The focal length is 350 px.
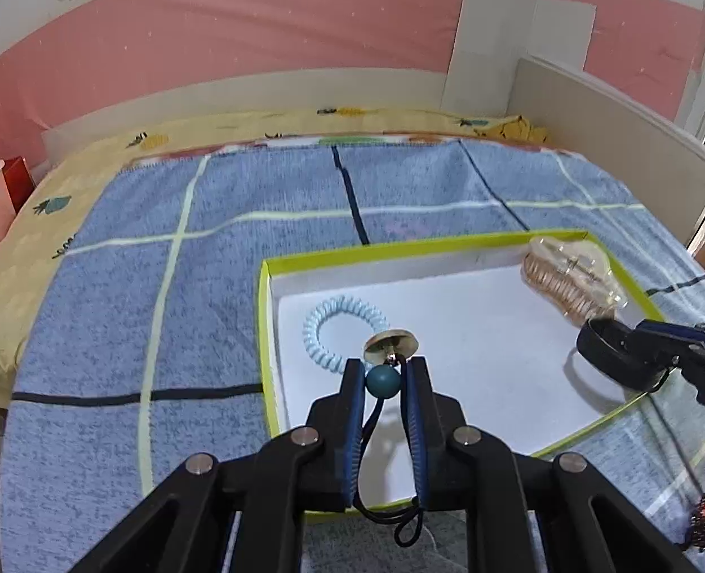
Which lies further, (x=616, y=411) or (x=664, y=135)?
(x=664, y=135)

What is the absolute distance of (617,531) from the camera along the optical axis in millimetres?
38

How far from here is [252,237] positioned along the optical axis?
0.272m

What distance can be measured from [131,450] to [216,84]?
1.268 m

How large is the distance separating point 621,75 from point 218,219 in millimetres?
1190

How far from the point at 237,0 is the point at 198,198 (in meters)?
1.047

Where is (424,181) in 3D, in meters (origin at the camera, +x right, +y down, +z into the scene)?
(0.074, -0.110, 0.347)

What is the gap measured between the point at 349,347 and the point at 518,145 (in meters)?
0.420

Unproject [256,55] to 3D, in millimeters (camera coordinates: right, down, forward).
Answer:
(-361, -808, 996)

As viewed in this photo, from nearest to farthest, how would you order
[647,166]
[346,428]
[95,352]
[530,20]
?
[346,428]
[95,352]
[647,166]
[530,20]

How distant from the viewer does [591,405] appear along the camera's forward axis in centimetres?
17.4

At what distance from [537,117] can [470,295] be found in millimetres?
1235

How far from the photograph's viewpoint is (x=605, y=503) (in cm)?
4.3

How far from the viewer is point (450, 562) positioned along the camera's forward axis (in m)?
0.118

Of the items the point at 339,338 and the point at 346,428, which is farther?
the point at 339,338

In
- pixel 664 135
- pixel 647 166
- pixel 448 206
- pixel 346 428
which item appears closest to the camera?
pixel 346 428

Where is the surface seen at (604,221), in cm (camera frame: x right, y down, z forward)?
(31.0, -8.0, 34.1)

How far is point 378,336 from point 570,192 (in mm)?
400

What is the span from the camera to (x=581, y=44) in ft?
2.598

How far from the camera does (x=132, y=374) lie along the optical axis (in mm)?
180

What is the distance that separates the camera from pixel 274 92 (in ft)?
3.644

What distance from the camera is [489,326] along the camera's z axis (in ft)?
0.722

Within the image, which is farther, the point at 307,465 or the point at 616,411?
the point at 616,411
